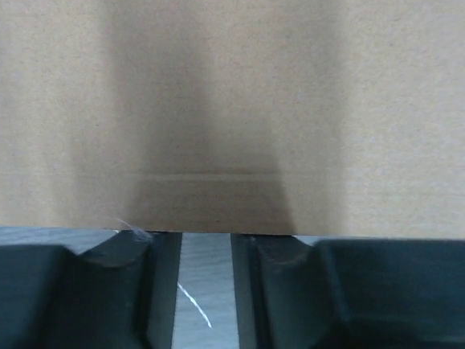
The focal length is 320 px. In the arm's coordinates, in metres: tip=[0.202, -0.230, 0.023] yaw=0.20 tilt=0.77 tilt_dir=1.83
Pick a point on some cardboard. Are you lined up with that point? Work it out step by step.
Cardboard: at (242, 97)
Going straight down, the gripper lands at: (203, 193)
Offset right in the image: about 0.014 m
Offset up in the image: about 0.041 m
Image right, in the arm's axes = (cos(yaw), sin(yaw)) = (cos(0.20), sin(0.20)) = (0.980, 0.199)
Image up, in the arm's axes = (-sin(yaw), cos(yaw)) = (-0.199, 0.980)
Move = offset right * image right + offset up * image up = 0.014 * (0.980, 0.199) + 0.041 * (-0.199, 0.980) = (0.006, 0.043) m
New position = tip + move = (0.202, -0.230) + (0.006, 0.043) = (0.208, -0.187) m
Length of the move = sqrt(0.006^2 + 0.043^2) = 0.043 m
Lined up (within 0.02 m)? 0.043 >= 0.02, so no
